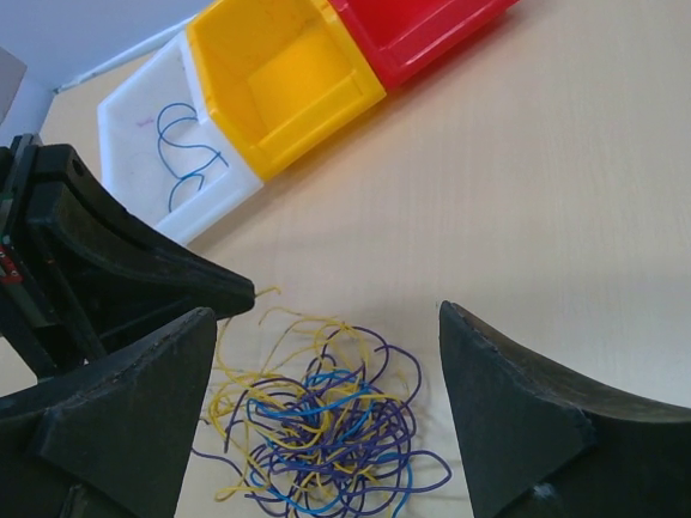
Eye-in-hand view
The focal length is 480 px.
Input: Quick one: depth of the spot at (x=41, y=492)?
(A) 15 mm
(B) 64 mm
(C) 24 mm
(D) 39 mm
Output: B
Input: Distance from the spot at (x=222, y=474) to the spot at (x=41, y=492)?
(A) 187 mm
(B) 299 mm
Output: B
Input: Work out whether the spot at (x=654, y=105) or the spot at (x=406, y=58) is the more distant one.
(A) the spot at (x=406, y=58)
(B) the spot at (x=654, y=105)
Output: A
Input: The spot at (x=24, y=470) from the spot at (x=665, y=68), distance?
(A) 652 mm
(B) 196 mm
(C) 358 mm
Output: C
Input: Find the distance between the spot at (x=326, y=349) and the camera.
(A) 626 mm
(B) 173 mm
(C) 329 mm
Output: C
